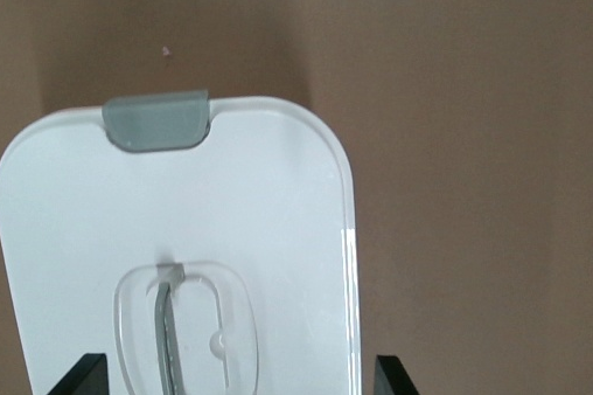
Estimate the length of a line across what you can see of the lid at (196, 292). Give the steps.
True size ≈ 22.8 cm
Endpoints: (13, 300), (357, 285)
Size in pixels = √((357 - 13)² + (300 - 285)²) = 344 px
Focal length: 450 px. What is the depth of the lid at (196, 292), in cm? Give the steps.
Distance = focal length · true size / size in pixels = 450 · 22.8 / 344 = 29.8 cm
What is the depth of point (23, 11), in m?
0.413
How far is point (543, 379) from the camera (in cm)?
47.0
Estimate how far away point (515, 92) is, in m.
0.411
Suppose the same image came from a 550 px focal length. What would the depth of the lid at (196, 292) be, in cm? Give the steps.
Distance = focal length · true size / size in pixels = 550 · 22.8 / 344 = 36.5 cm
